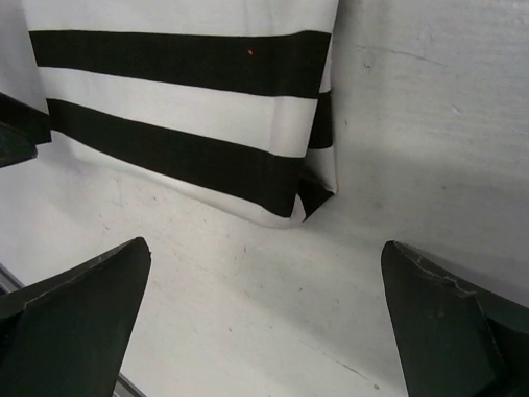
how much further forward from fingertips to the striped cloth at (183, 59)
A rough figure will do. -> 8 cm.
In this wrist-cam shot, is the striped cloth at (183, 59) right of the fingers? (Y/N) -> N.
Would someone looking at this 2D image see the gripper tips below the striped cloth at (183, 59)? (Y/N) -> Y.
